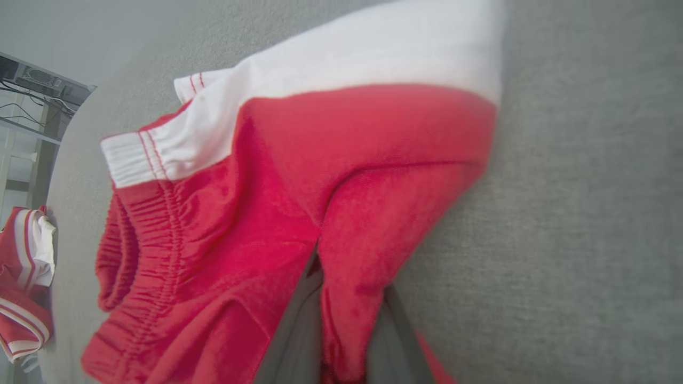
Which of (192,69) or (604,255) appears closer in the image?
(604,255)

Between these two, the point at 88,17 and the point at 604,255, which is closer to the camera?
the point at 604,255

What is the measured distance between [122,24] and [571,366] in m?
0.87

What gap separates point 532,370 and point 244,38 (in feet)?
0.71

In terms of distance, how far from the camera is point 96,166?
10.61 inches

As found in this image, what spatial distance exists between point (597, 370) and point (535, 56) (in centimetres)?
9.1

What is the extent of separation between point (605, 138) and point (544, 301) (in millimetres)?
48

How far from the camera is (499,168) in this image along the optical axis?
0.265ft

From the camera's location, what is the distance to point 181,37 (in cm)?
21.9

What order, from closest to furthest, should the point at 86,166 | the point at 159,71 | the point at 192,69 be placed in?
the point at 192,69 → the point at 159,71 → the point at 86,166

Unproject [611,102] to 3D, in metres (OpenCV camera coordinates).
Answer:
(0.075, -0.031, 0.069)

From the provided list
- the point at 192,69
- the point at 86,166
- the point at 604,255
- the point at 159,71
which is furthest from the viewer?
the point at 86,166

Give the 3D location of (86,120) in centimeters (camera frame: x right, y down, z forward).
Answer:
(-34.6, -12.8, 34.3)

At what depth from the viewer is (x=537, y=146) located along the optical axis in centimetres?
7.7

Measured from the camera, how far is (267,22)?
6.19 inches

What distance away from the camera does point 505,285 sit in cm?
7.6

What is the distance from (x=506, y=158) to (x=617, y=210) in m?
0.03

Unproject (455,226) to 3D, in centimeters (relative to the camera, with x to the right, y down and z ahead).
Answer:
(3.6, 0.4, 8.4)

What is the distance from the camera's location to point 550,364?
0.07 meters

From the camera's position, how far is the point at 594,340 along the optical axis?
65 mm

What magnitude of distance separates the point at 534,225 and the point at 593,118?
3.4 centimetres

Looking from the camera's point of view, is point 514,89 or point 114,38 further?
point 114,38

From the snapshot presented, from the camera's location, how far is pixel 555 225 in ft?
0.24
